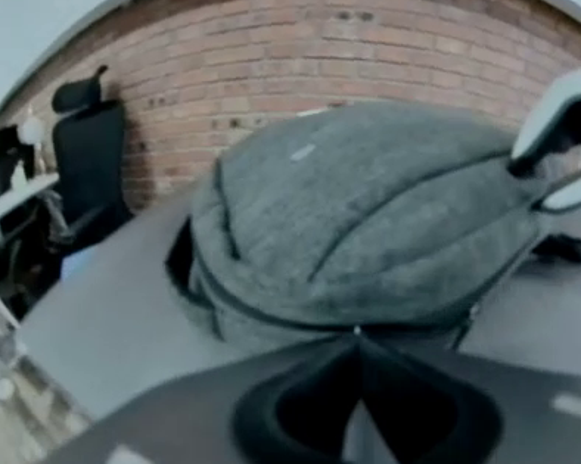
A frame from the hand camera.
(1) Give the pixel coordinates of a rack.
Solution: There isn't a rack in this view.
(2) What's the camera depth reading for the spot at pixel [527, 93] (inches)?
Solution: The camera is 16.0 inches from the spot at pixel [527, 93].
